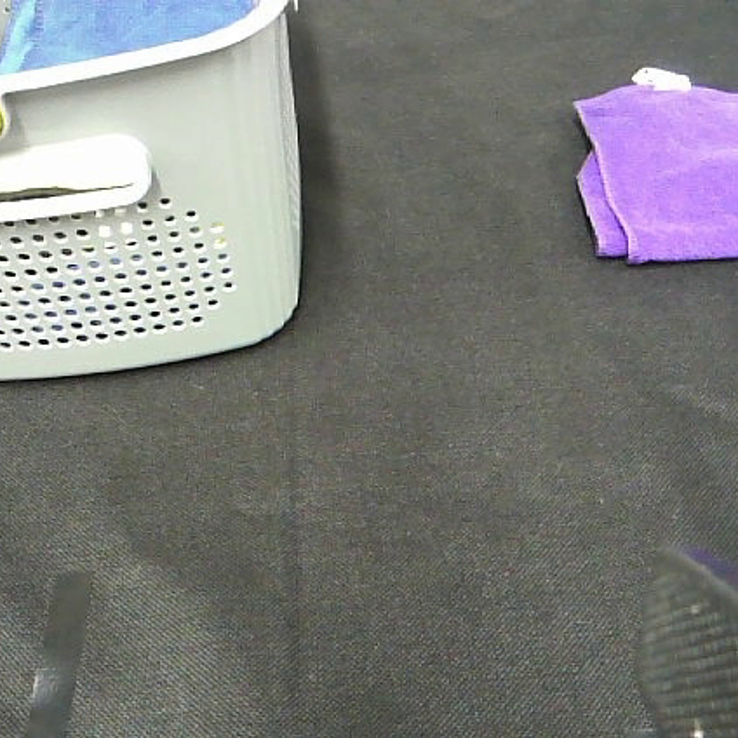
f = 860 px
the grey basket @ column 101, row 261 separation from fingertips - 13 inches
